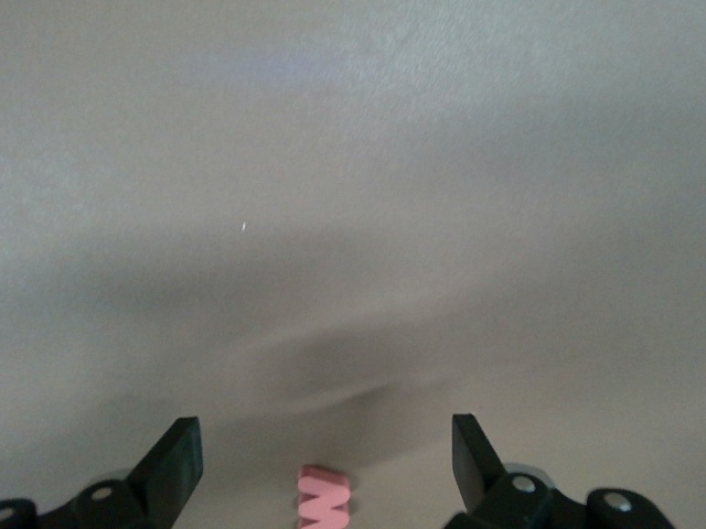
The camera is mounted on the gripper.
How far is the pink letter at (x=324, y=498) from me, looking through this camera? Tell me briefly.
Answer: Close to 19.5 centimeters.
Tell me the distance between the camera and the point at (x=599, y=411). Tell me briefly.
Answer: About 21.1 centimeters from the camera.
Which sits in front relative to the camera, the point at (x=98, y=160) or the point at (x=378, y=384)? Answer in a sentence.
Answer: The point at (x=98, y=160) is closer.
How much distance separates the camera from the point at (x=514, y=324)? Answer in a sentence.
Answer: The depth is 19.5 centimeters.
How far from the camera would you say the point at (x=522, y=97) is? Answer in a sentence.
Answer: The depth is 17.3 centimeters.
Depth to the point at (x=438, y=155), please. Tell me briefly.
Answer: Depth: 17.5 centimeters.
